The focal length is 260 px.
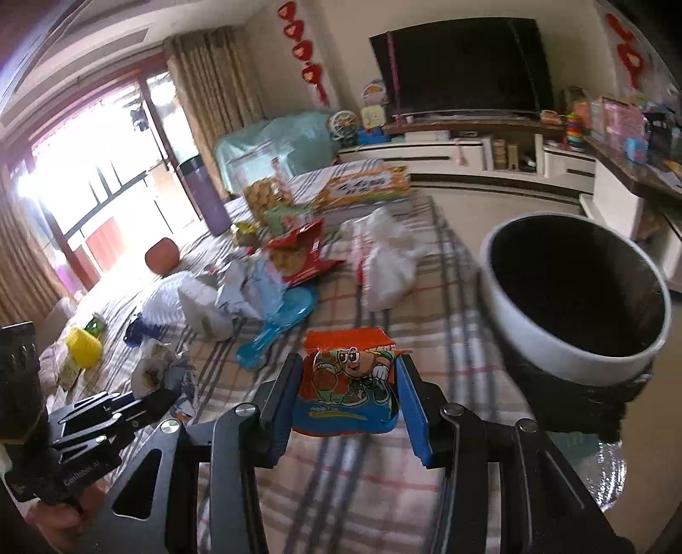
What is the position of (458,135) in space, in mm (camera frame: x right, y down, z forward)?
(749, -1042, 1413)

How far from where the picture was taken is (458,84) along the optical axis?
3.941 feet

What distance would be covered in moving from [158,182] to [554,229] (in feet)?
13.216

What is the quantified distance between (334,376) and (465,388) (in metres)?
0.091

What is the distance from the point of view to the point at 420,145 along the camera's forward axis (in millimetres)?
1540

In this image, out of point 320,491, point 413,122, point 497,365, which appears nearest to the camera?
point 320,491

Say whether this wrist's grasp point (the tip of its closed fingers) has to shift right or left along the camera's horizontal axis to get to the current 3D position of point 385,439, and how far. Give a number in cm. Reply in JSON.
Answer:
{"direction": "right", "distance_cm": 2.3}

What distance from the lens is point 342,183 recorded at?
46.2cm

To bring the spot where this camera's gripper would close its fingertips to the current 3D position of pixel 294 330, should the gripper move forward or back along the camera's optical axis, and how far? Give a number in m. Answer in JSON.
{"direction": "forward", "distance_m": 0.113}

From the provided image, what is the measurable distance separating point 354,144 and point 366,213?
1.900 metres

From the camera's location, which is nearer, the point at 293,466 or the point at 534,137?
the point at 293,466

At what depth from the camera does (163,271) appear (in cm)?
49.7

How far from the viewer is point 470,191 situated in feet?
4.902

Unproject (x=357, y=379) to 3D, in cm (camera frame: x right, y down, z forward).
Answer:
(0.5, 3.9, 11.2)

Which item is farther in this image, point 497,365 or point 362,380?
point 497,365

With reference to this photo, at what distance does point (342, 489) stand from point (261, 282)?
178 mm

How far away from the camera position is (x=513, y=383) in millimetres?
139

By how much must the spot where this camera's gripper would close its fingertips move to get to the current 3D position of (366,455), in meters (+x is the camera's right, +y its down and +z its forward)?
(0.011, 0.063, 0.008)

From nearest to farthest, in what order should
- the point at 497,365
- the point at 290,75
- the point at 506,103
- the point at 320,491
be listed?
the point at 320,491
the point at 497,365
the point at 506,103
the point at 290,75

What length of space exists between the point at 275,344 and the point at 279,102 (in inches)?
116.35

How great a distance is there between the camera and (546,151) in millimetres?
1041

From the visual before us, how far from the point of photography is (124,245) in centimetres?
260.6

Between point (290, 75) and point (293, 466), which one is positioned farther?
point (290, 75)

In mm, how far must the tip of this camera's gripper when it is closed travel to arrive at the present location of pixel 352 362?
16

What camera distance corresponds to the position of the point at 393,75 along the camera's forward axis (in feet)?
4.448

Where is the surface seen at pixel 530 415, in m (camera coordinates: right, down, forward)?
(0.118, 0.079, 0.124)

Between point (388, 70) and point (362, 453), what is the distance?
2078 millimetres
